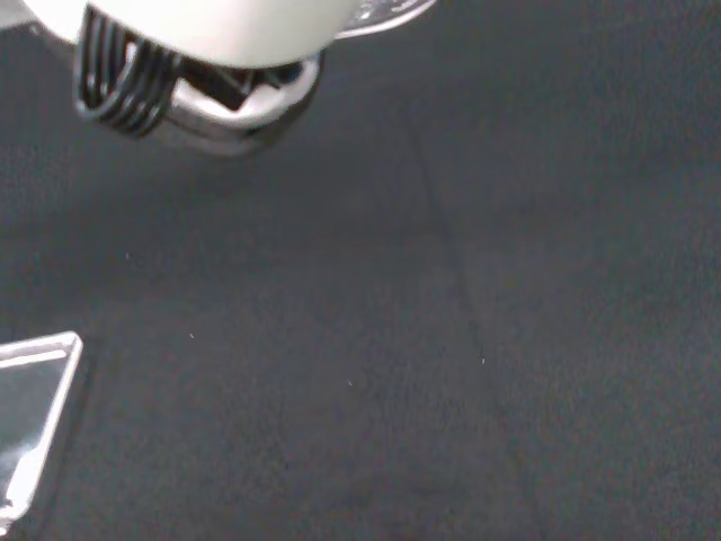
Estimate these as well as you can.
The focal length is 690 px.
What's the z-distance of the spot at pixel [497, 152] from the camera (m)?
0.391

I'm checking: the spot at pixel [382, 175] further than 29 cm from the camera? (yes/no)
Yes.

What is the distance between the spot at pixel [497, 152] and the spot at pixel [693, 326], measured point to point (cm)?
15.5

